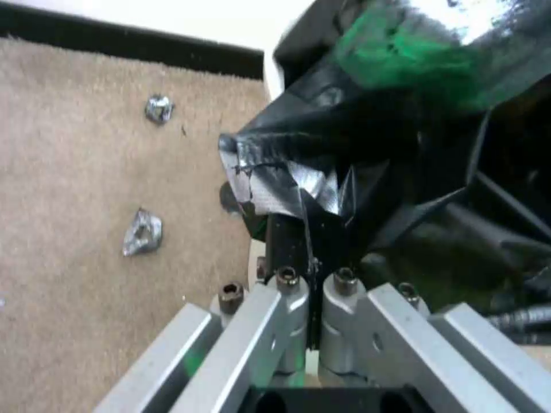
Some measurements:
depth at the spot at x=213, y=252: 0.430 meters.
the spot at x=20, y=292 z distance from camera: 0.350 meters.
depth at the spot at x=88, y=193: 0.422 meters.
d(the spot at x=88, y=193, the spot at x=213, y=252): 0.201 meters.
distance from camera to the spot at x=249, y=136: 0.143 meters.
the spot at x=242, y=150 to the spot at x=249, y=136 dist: 0.007 meters.
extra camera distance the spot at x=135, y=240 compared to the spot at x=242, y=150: 0.260 meters.
